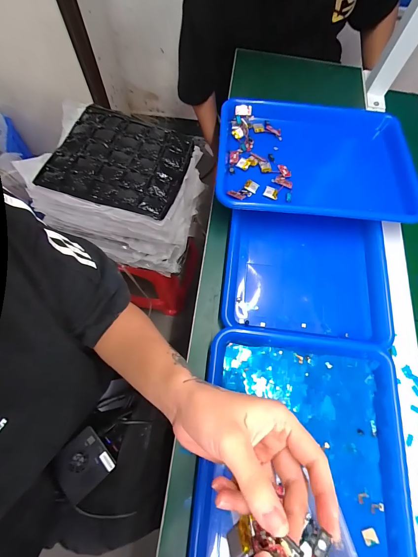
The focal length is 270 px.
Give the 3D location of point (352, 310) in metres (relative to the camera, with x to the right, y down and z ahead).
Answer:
(0.220, 0.049, 0.421)

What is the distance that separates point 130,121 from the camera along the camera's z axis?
0.671 metres

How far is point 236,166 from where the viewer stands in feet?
1.559

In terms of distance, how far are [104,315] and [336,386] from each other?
332mm

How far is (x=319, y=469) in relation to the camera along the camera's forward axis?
0.641ft

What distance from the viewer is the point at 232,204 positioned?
420mm

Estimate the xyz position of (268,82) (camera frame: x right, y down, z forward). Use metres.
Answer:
(0.149, -0.487, 0.681)

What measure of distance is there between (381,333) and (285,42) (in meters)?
0.884

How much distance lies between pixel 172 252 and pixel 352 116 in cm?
48.3

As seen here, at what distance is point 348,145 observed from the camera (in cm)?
54.7

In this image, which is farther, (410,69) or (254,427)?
(410,69)

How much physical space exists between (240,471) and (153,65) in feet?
4.967

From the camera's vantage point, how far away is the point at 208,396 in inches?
9.04

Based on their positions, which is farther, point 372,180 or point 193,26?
point 193,26

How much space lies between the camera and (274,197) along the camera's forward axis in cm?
45.1

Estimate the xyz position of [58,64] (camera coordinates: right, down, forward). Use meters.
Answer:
(-0.543, -0.772, 0.987)

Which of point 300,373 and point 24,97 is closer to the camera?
point 300,373

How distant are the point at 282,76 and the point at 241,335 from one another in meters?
0.643

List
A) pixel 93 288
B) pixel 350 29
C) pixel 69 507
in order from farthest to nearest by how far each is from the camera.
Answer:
pixel 350 29 → pixel 69 507 → pixel 93 288

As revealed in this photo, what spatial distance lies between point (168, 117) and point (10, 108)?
0.676 meters

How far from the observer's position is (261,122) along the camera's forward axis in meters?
0.525

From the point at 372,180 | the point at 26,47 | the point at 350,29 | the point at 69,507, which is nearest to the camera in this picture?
the point at 69,507

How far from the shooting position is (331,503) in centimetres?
18.0
